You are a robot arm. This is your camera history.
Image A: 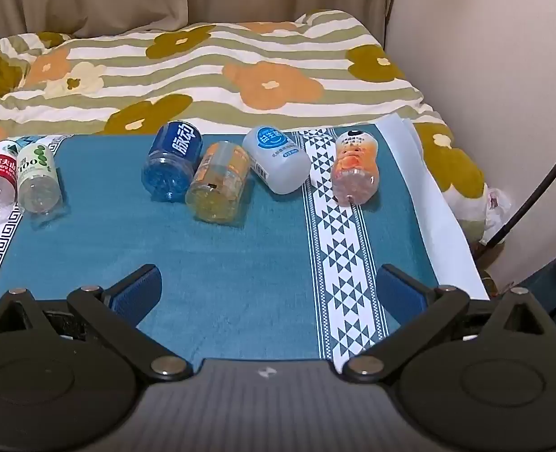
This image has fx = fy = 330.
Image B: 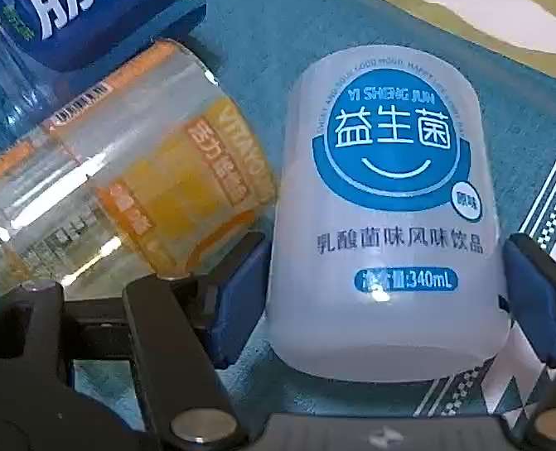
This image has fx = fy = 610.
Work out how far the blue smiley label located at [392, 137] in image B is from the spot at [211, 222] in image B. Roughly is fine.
Approximately 5 cm.

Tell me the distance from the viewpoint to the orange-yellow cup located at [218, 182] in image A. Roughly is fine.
Approximately 35 cm.

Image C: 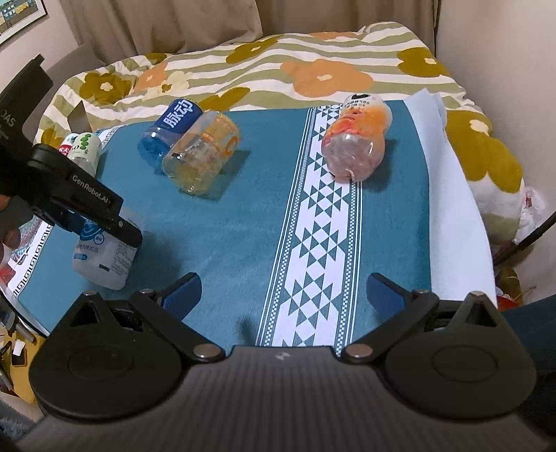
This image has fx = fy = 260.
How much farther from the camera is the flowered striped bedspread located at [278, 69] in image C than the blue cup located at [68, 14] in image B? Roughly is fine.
56 cm.

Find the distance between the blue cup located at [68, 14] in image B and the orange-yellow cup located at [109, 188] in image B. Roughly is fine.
Approximately 6 cm.

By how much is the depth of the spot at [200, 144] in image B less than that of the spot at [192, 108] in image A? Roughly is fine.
61 cm.

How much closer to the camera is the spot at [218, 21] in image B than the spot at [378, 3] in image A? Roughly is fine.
95 cm.

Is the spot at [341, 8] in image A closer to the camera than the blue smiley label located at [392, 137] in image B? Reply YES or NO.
NO.

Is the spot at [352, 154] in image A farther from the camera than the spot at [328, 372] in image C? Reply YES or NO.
YES.

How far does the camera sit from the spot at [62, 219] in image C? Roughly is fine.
Approximately 18 cm.

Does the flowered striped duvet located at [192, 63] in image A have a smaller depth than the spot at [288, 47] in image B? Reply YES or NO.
NO.

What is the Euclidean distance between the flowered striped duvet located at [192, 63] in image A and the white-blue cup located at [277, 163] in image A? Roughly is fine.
Approximately 72 cm.

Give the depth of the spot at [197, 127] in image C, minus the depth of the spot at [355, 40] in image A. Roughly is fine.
-81 cm.

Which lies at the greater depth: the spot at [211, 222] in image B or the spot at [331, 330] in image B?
The spot at [211, 222] in image B.

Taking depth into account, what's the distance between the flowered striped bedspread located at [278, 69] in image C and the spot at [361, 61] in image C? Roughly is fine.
Approximately 31 cm.

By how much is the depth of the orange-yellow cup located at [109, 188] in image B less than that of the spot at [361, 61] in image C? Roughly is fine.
62 cm.

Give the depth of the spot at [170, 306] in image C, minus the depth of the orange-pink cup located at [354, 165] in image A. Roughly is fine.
-27 cm.

